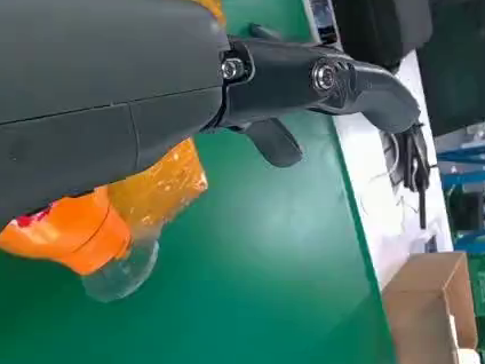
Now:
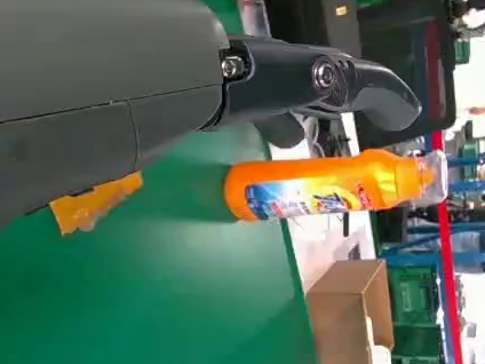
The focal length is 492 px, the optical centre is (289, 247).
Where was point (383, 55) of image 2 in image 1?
[455, 31]
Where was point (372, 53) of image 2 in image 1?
[440, 30]
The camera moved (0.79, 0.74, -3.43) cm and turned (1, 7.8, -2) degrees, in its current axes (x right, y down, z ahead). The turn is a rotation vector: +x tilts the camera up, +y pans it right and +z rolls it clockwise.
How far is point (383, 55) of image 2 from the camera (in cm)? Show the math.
In image 1: (455, 31)
Lens distortion: small
Without the rotation = (455, 31) rotated by (-1, -7.8, 2) degrees = (389, 53)
Disparity in x = 389 - 383 = 6 px, too small to triangulate
Depth ≈ 159.6 cm
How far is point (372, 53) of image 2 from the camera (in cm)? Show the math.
In image 1: (440, 30)
Lens distortion: small
Without the rotation = (440, 30) rotated by (-1, -7.8, 2) degrees = (375, 51)
Disparity in x = 375 - 372 = 3 px, too small to triangulate
Depth ≈ 160.5 cm
